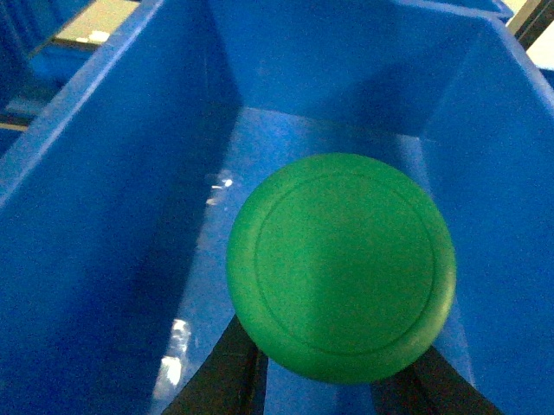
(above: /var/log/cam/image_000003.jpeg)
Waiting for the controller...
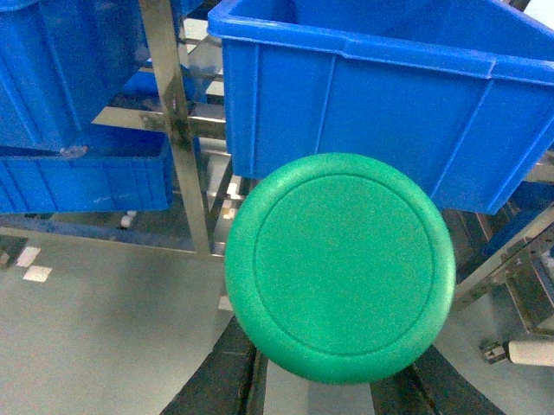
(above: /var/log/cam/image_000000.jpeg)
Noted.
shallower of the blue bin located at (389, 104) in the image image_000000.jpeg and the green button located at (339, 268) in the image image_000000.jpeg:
the green button
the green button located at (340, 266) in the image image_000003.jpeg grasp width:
4 cm
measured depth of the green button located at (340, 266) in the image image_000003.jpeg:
6 cm
